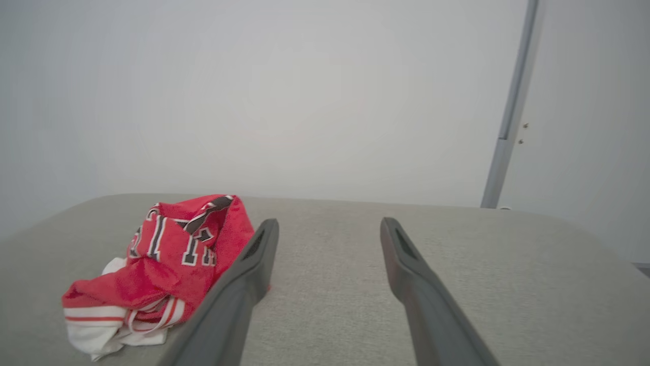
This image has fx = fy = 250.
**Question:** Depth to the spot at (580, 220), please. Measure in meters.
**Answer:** The spot at (580, 220) sits about 0.677 meters away.

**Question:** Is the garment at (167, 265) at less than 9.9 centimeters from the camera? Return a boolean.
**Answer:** False

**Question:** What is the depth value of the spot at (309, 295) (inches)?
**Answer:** I'd say 10.9 inches.

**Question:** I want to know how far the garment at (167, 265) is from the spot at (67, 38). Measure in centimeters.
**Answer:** Around 83.9 centimeters.

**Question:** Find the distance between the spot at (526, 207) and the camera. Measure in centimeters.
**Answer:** Its depth is about 69.0 centimeters.

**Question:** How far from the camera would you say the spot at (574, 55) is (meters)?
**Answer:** Maybe 0.527 meters.

